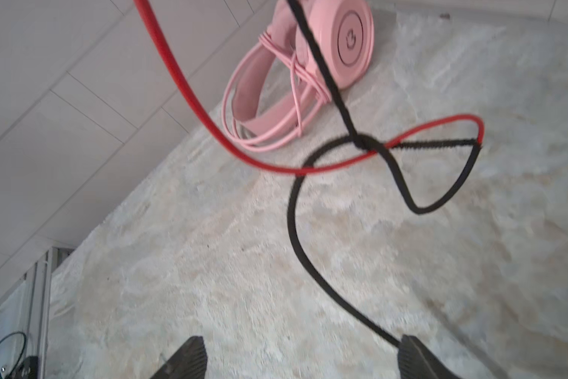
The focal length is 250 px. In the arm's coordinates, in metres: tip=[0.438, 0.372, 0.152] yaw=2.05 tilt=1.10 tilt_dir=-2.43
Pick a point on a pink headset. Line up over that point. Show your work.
Pink headset: pixel (337, 9)
Spot straight below the gripper: (368, 368)
Gap right in the picture ≈ 0.034 m (as if seen from straight overhead; perspective puts the point's pixel left of the landing spot)
Gap up in the picture ≈ 0.300 m
Picture right, in the arm's axes = (cos(yaw), sin(yaw)) = (cos(2.05), sin(2.05)) = (-0.461, 0.887)
Picture up, in the arm's axes = (-sin(yaw), cos(yaw)) = (-0.887, -0.461)
Move = gap right · picture right + gap up · picture up = 0.034 · (-0.461, 0.887) + 0.300 · (-0.887, -0.461) = (-0.282, -0.108) m
Goal = tip + move = (0.438, 0.372) + (-0.282, -0.108) = (0.156, 0.264) m
Length of the move = √((-0.282)² + (-0.108)²) = 0.302 m
Lined up before the move (within 0.02 m)? 0.302 ≥ 0.02, so no
